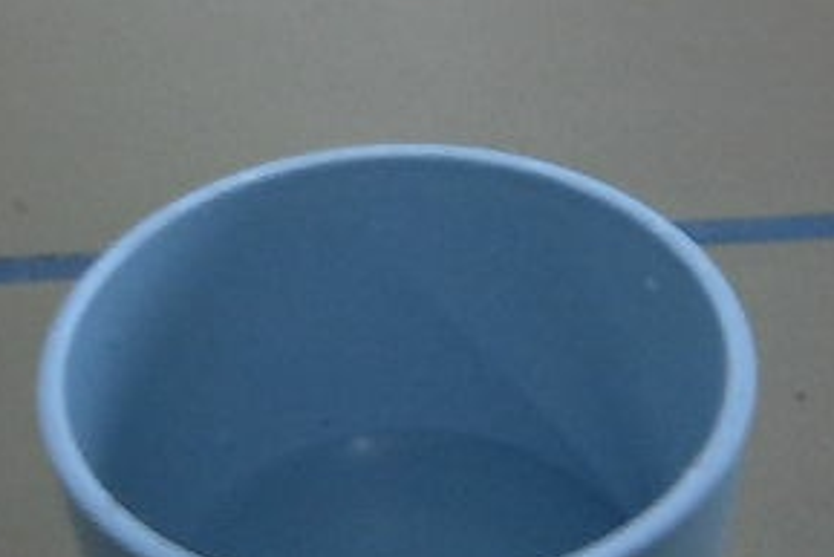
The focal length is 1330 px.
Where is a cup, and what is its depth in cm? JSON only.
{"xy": [393, 414], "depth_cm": 20.1}
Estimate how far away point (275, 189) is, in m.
0.18
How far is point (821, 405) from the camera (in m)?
0.28
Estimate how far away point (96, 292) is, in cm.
16.2
